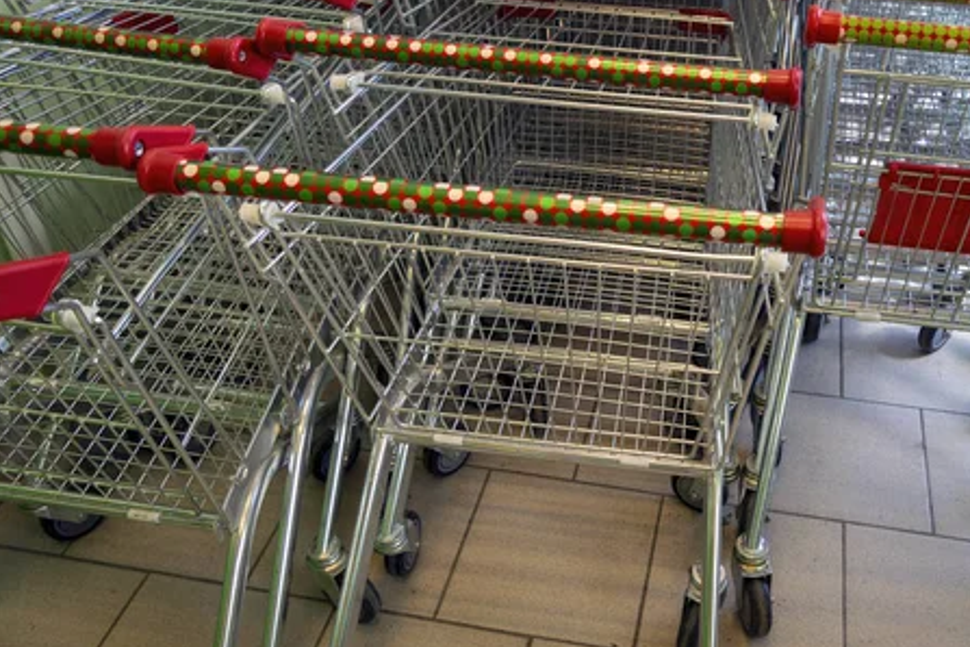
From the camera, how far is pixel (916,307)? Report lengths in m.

About 1.21 metres

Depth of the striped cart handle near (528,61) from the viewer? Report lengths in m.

About 1.02 metres

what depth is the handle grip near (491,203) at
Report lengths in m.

About 0.88 metres

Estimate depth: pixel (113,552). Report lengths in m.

About 1.35 metres

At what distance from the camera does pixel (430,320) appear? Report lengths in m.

About 1.21 metres

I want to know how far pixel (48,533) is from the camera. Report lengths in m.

About 1.36 metres

